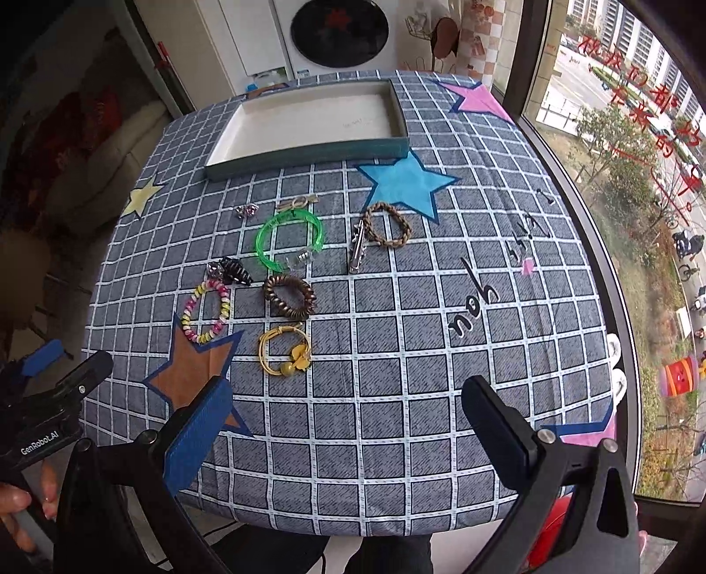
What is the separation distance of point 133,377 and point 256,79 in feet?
5.448

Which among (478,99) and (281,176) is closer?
(281,176)

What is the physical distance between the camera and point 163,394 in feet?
0.822

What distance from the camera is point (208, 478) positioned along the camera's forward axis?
0.703 ft

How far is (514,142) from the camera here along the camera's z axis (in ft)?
1.072

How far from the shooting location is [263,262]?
28.0 cm

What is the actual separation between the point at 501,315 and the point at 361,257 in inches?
6.14

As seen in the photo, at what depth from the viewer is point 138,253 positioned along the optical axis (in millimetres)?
332

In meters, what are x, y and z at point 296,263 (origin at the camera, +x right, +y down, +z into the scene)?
(-0.053, -0.041, 0.285)

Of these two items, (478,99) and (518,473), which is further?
(478,99)

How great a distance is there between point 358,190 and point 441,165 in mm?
122

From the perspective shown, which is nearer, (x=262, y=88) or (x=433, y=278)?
(x=433, y=278)

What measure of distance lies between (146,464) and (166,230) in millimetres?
390

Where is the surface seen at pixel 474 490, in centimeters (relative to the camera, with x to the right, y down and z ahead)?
(11.9, 17.5, 18.6)

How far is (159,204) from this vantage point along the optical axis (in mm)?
365

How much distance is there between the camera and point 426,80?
0.410 meters

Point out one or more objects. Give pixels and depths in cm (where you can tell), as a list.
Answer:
- yellow cord bracelet (284, 348)
- hair clip (356, 247): 27.5 cm
- brown spiral hair tie (289, 296)
- pink-yellow bead bracelet (207, 316)
- braided bracelet (388, 223)
- window (639, 132)

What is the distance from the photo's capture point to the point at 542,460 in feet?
0.175
